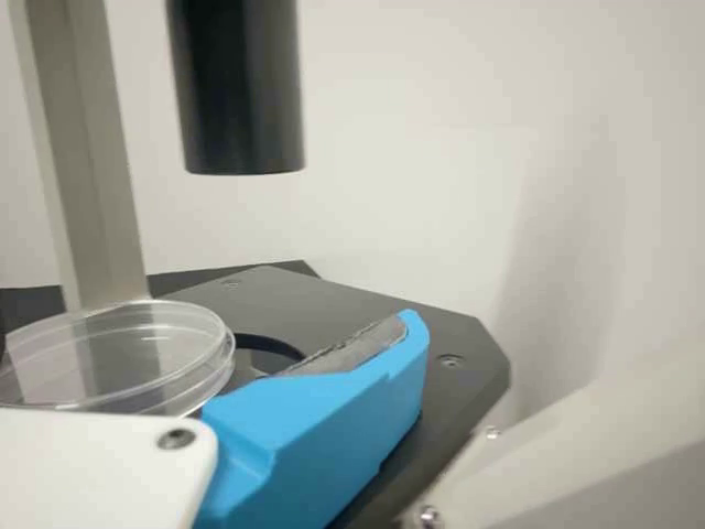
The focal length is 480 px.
Is point x=0, y=191 or is point x=613, y=158 the farther one from the camera? Tell me briefly. Answer: Looks like point x=0, y=191.
Compared with point x=129, y=194, is point x=0, y=189 closer to the camera? Answer: no
does the camera sit more than 36 cm from point x=613, y=197 Answer: no
Work out how far point x=77, y=147 is from the camera's viewpoint. Use cm. Tell me briefly. Answer: Estimated at 25.7 cm.
Are the camera and point x=647, y=219 less than 15 cm apart? Answer: no
